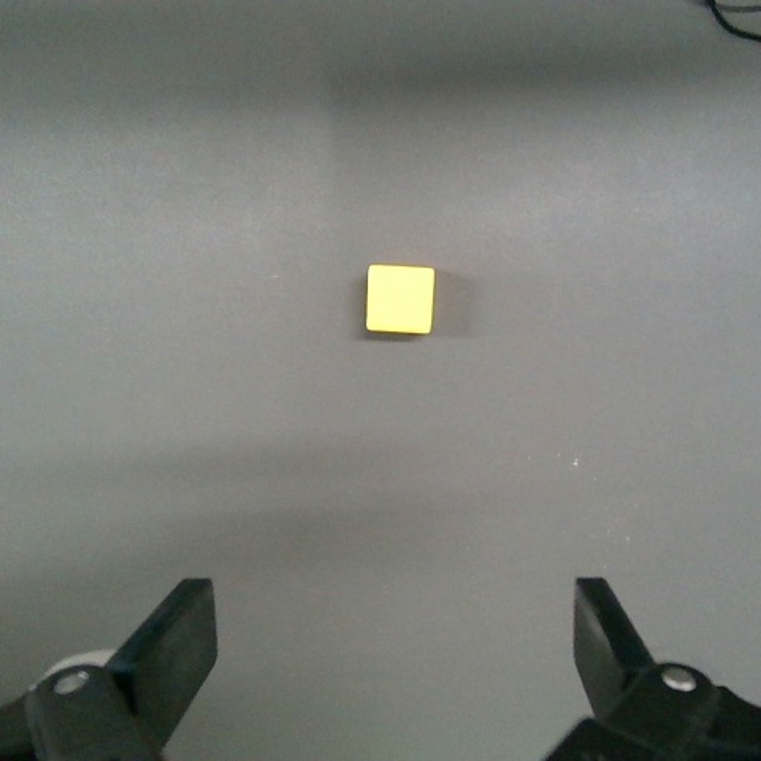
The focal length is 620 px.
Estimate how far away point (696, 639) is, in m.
0.57
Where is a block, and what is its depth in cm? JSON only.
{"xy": [398, 294], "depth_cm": 47.6}
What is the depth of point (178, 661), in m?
0.13
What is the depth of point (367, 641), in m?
0.58
